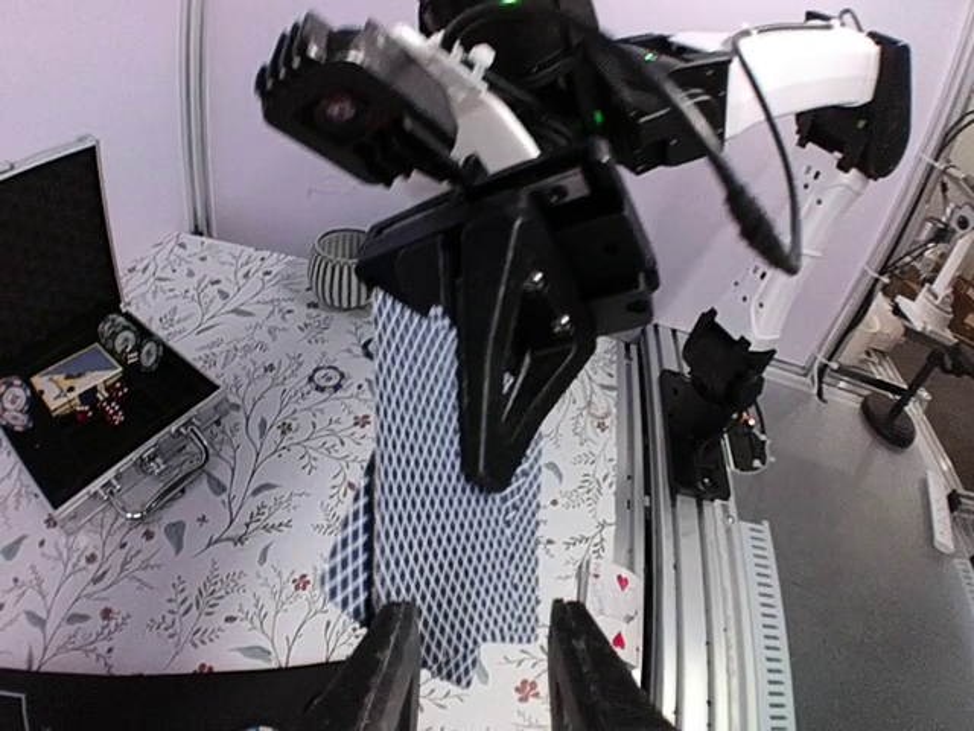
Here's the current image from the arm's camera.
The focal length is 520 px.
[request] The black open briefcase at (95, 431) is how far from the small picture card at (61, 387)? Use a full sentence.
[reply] The straight-line distance between the small picture card at (61, 387) and the black open briefcase at (95, 431) is 6.6 cm.
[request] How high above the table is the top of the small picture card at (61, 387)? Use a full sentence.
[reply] The top of the small picture card at (61, 387) is 3.2 cm above the table.
